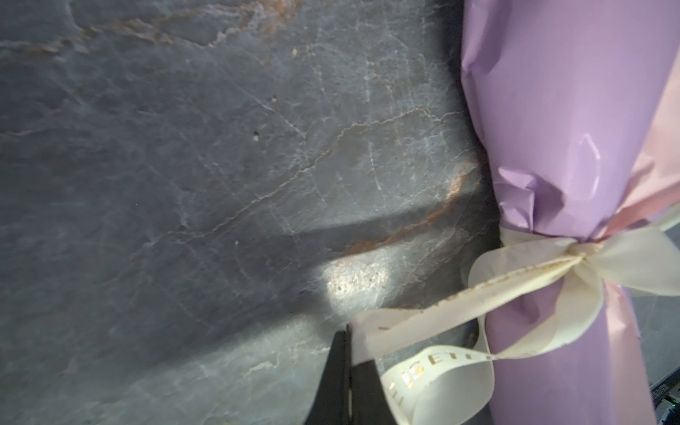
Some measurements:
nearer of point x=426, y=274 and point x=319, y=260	point x=319, y=260
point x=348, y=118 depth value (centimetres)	10.5
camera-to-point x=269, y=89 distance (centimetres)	9.2
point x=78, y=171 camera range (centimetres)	7.7
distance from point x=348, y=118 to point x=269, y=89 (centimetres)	3.4
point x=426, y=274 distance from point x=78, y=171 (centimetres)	15.1
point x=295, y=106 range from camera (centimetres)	9.6
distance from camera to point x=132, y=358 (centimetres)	9.1
